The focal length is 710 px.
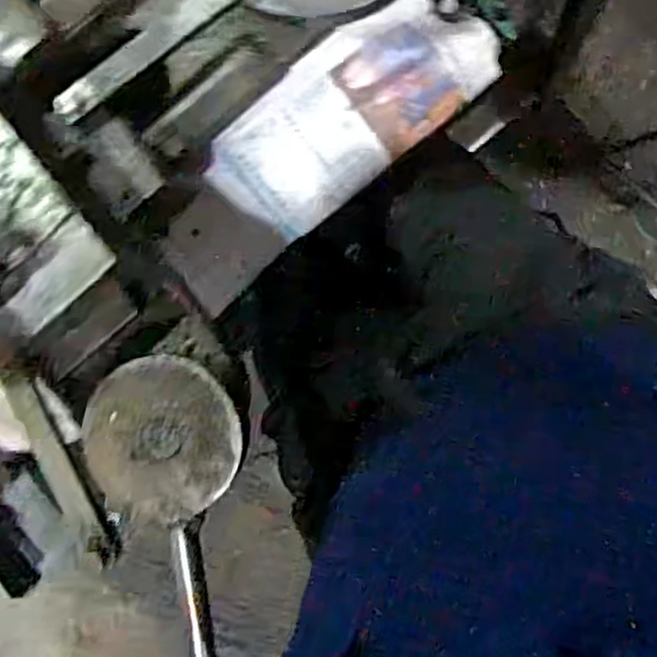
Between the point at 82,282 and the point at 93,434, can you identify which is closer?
the point at 82,282

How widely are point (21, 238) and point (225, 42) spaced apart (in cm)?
19.0

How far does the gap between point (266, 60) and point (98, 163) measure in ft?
0.457

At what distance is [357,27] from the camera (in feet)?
1.829

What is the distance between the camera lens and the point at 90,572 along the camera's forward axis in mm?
1532

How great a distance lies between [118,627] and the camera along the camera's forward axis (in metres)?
1.538

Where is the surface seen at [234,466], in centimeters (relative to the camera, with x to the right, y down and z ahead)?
(-5.6, 8.4, 46.7)

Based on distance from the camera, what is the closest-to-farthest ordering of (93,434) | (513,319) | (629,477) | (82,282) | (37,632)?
1. (82,282)
2. (93,434)
3. (629,477)
4. (513,319)
5. (37,632)

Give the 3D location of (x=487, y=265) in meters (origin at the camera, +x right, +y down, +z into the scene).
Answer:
(0.143, -0.056, 0.624)

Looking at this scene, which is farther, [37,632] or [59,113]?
[37,632]

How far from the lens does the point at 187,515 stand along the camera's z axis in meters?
0.480

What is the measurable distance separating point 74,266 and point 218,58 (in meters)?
0.179

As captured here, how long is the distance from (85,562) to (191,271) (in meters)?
1.105

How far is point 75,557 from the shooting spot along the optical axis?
5.030 ft

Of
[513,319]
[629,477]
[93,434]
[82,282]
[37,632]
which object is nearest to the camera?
[82,282]

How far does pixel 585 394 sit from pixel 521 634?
0.627ft

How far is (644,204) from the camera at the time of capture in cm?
64.6

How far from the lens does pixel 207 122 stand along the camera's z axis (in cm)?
51.4

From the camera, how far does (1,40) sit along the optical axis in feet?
1.644

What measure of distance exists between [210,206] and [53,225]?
0.180m

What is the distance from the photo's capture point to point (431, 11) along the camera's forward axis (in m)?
0.559

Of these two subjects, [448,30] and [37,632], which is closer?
[448,30]

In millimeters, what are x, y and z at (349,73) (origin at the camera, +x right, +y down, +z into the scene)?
(17, -207, 563)
